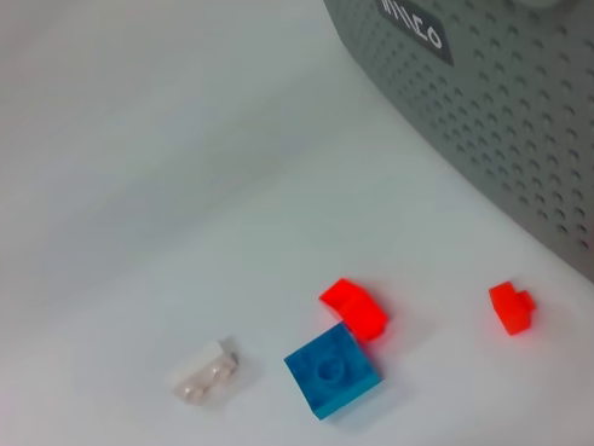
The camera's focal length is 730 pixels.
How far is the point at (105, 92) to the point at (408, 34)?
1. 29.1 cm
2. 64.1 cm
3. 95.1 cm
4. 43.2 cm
1.

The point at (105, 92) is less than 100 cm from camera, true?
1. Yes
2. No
1.

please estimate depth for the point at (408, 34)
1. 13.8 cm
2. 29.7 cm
2.

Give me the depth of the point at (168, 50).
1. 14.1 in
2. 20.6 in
2.

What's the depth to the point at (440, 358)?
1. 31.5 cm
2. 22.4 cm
1.

